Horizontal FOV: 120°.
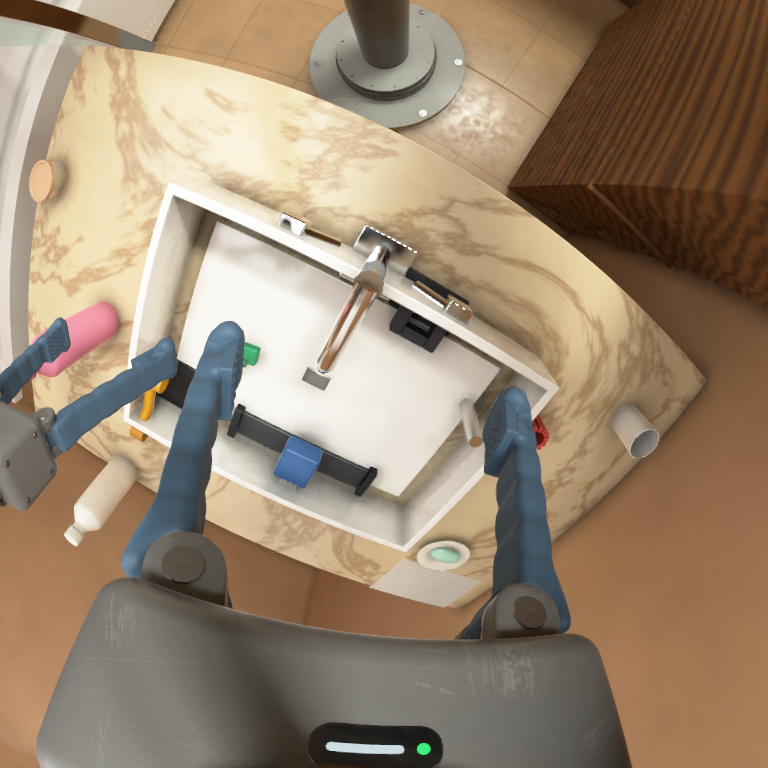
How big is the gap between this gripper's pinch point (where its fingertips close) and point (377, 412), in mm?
344

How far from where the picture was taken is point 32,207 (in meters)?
0.79

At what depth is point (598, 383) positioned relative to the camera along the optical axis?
488 millimetres

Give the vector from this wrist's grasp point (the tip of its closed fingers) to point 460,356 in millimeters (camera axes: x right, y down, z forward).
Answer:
(106, -35, 292)

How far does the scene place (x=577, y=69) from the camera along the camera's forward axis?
0.87m

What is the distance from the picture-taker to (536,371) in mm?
392

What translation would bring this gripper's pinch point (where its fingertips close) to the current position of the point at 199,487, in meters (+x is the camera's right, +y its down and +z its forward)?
(-0.042, 0.028, -0.092)

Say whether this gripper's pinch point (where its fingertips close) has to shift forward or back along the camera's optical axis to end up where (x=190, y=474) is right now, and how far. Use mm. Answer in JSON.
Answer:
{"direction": "back", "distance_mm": 93}

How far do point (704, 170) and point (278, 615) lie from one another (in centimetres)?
254.2

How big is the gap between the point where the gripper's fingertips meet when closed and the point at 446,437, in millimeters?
378

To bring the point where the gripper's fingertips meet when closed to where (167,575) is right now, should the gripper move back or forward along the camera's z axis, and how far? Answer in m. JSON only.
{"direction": "back", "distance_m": 0.121}

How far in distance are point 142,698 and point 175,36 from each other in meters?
1.87

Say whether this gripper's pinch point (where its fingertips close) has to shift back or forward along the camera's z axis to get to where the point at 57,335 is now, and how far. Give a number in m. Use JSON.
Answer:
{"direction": "forward", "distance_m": 0.065}

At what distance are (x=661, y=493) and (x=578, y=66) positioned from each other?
145.1 centimetres

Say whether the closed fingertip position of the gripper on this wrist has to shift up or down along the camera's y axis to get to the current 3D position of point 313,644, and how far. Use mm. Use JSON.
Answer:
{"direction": "down", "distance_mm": 42}

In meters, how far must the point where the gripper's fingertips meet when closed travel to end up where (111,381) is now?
0.19

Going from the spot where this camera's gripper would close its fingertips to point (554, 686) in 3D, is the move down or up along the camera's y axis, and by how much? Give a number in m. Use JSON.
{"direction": "down", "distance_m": 0.054}

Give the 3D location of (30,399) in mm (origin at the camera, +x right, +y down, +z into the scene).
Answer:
(-2594, 114, 1787)

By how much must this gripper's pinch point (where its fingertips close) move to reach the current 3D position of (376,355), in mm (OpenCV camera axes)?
(-3, -36, 299)

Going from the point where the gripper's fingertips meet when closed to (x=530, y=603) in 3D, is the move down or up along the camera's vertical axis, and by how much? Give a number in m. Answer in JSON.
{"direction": "down", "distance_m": 0.052}
